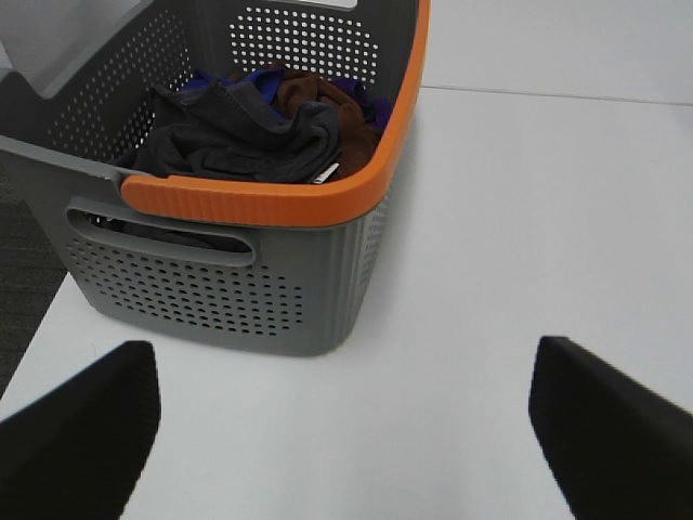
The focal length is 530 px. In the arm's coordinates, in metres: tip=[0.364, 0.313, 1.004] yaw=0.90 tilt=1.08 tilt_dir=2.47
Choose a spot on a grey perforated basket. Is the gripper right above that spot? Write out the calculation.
Grey perforated basket: pixel (270, 276)
Going straight down, the gripper lands: below the picture
Gap right in the picture ≈ -0.044 m
Gap up in the picture ≈ 0.152 m
Picture right, in the arm's axes = (cos(yaw), sin(yaw)) = (cos(0.90), sin(0.90)) = (0.622, 0.783)
Picture up, in the arm's axes = (-sin(yaw), cos(yaw)) = (-0.783, 0.622)
Move = gap right · picture right + gap up · picture up = -0.044 · (0.622, 0.783) + 0.152 · (-0.783, 0.622) = (-0.146, 0.060) m
Target = tip + move = (0.364, 0.313) + (-0.146, 0.060) = (0.218, 0.373) m
Distance to move = √((-0.146)² + 0.060²) = 0.158 m
Lined up (within 0.02 m)? 0.158 ≥ 0.02, so no
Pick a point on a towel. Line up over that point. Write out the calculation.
Towel: pixel (233, 141)
Going straight down, the gripper lands: below the picture
Gap right in the picture ≈ -0.090 m
Gap up in the picture ≈ 0.306 m
Picture right, in the arm's axes = (cos(yaw), sin(yaw)) = (cos(0.90), sin(0.90)) = (0.622, 0.783)
Picture up, in the arm's axes = (-sin(yaw), cos(yaw)) = (-0.783, 0.622)
Move = gap right · picture right + gap up · picture up = -0.090 · (0.622, 0.783) + 0.306 · (-0.783, 0.622) = (-0.296, 0.120) m
Target = tip + move = (0.364, 0.313) + (-0.296, 0.120) = (0.068, 0.433) m
Distance to move = √((-0.296)² + 0.120²) = 0.319 m
Lined up already (within 0.02 m)? 0.319 ≥ 0.02, so no
